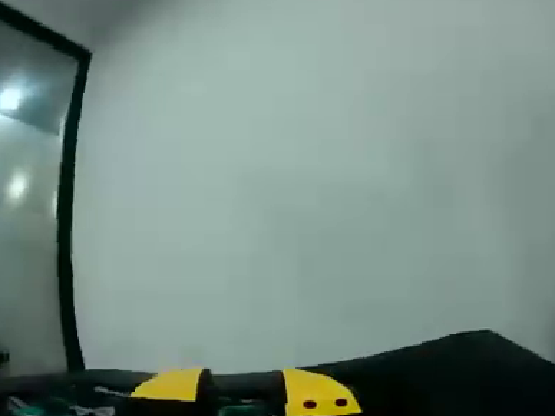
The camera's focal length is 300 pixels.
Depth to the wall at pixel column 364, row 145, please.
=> About 636 mm
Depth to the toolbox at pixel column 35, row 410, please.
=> About 237 mm
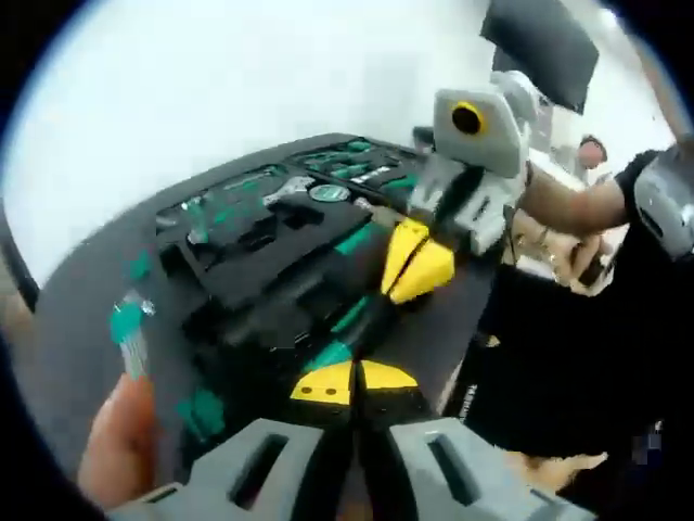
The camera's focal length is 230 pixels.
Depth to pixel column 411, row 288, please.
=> About 141 mm
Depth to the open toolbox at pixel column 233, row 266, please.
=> About 190 mm
